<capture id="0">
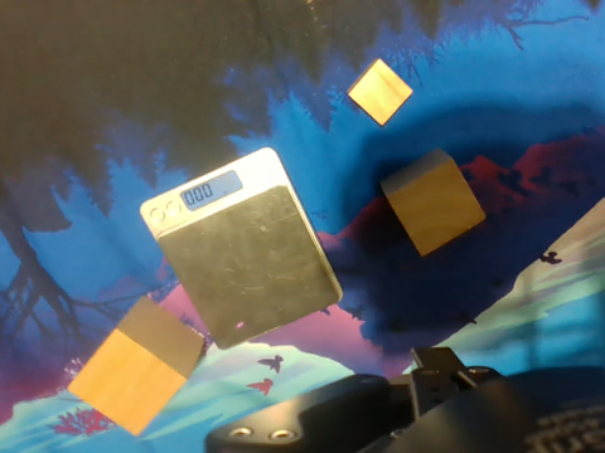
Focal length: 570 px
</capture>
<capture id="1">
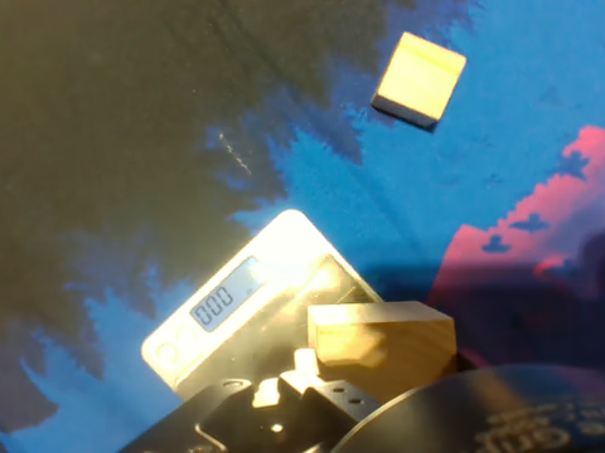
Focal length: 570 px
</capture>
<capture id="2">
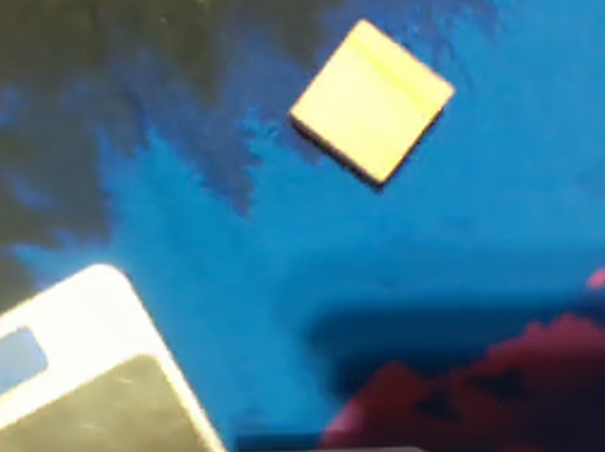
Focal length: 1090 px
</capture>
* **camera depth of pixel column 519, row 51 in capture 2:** 317 mm
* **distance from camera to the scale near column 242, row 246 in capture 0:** 410 mm
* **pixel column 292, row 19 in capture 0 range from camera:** 379 mm
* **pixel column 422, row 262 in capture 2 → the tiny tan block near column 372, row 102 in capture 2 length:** 56 mm
